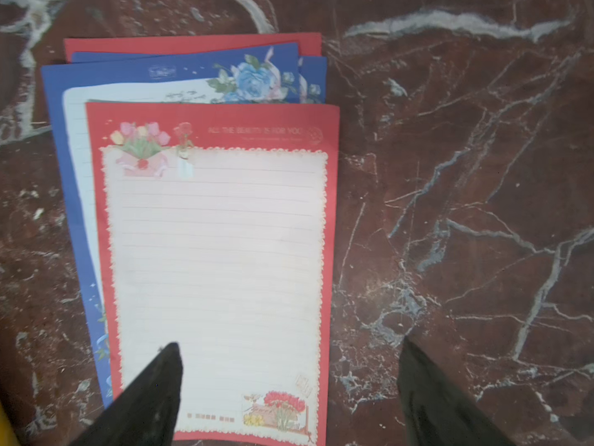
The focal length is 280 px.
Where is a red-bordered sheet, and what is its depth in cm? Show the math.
Position in the image: (216, 180)
Edge pixels: (102, 273), (331, 277)
Size in the image = √((331 − 102)² + (277 − 273)²) = 229 px
True size ≈ 16.9 cm
Distance = focal length × true size ÷ size in the image = 280 × 16.9 ÷ 229 = 20.7 cm
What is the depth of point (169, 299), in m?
0.211
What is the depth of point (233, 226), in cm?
19.8
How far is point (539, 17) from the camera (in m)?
0.165
